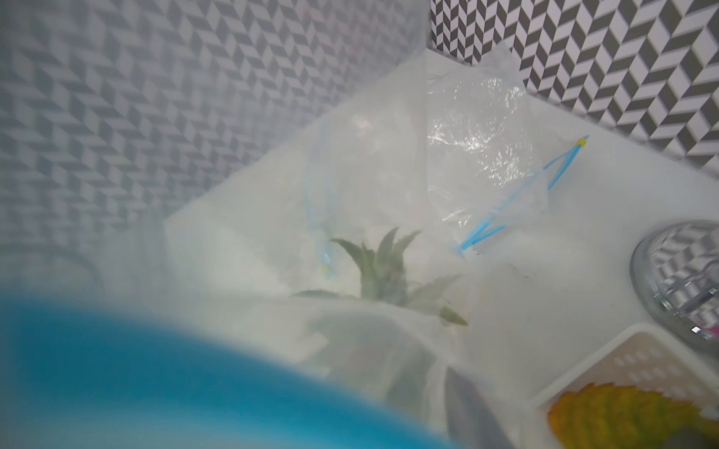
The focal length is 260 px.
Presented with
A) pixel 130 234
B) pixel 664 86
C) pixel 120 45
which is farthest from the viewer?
pixel 130 234

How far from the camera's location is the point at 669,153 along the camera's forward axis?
0.35 m

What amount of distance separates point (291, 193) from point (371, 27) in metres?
0.39

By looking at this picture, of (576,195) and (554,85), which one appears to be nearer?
(576,195)

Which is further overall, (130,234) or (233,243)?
(130,234)

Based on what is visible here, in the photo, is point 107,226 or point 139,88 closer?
point 139,88

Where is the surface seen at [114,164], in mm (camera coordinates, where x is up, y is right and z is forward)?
(100, -441, 490)

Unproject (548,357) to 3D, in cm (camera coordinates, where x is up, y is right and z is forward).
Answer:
(-13.1, 20.0, 25.5)

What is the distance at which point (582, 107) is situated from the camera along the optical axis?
1.403 feet

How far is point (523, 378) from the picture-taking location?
0.25 meters

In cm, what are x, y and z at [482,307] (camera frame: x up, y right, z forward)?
(-9.4, 14.9, 29.9)

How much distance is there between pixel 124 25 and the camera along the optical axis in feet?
1.30

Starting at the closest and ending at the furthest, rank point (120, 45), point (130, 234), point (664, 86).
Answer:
point (664, 86) < point (120, 45) < point (130, 234)

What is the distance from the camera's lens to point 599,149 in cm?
37.3

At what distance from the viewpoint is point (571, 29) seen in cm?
38.6

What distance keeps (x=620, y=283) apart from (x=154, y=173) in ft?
2.50

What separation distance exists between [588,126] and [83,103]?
0.80 m

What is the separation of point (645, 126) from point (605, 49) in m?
0.13

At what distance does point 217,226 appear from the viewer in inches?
19.23

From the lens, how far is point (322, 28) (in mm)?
528

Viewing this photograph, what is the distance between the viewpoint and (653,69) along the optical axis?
0.33 meters

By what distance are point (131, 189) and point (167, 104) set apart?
180 millimetres

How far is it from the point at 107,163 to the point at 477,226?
639mm
